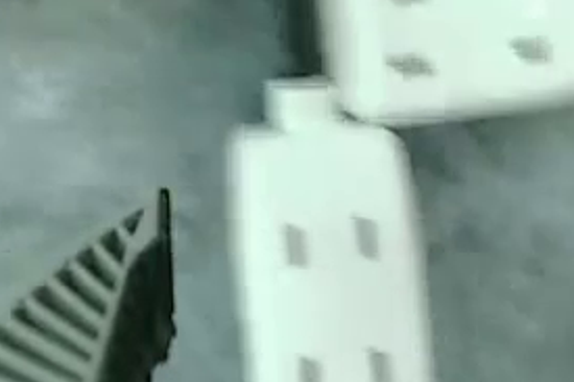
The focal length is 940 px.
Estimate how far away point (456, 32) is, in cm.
15.6
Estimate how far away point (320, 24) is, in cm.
17.4
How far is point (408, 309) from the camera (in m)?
0.155
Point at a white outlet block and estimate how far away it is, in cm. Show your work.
Position in the image: (326, 239)
Opposite edges: (234, 263), (420, 242)
Span in the image = √((420 - 234)² + (263 - 242)²) = 187 px
Actual span ≈ 3.1 cm
Distance from the camera = focal length · actual span / span in the image = 940 · 3.1 / 187 = 15.6 cm
